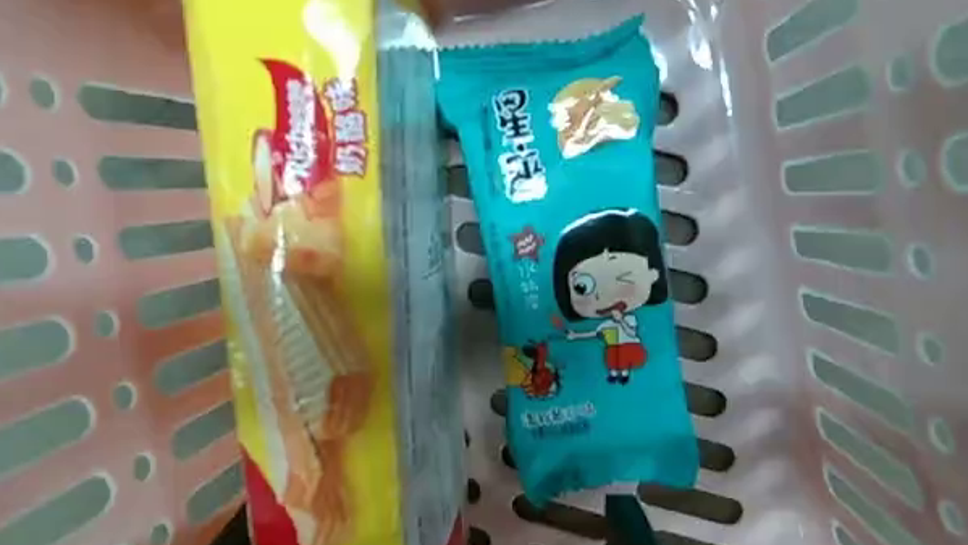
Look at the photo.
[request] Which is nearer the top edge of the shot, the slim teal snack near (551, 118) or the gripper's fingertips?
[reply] the slim teal snack near (551, 118)
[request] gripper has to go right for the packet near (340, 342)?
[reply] no
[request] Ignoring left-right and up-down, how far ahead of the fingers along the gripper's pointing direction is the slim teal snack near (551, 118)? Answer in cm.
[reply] 1.1cm
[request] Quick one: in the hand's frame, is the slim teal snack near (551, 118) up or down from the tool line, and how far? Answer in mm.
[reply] up by 96mm
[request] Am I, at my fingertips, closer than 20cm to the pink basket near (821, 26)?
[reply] yes
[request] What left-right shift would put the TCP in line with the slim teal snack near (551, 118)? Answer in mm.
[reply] right by 26mm
